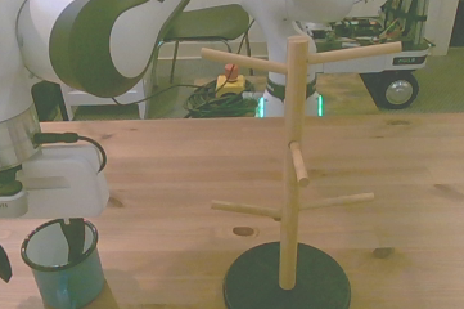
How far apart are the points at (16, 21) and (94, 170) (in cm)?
16.3
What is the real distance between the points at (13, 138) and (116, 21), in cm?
15.1
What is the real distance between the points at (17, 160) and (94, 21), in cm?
15.9
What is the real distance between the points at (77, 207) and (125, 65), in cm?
16.7
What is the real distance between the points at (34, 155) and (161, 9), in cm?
19.6
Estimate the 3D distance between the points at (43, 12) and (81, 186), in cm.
17.3
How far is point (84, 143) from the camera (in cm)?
50.7
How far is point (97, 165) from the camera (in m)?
0.517
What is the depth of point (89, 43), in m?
0.438
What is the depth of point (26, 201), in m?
0.526
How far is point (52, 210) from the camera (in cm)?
53.0
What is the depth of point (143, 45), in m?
0.471
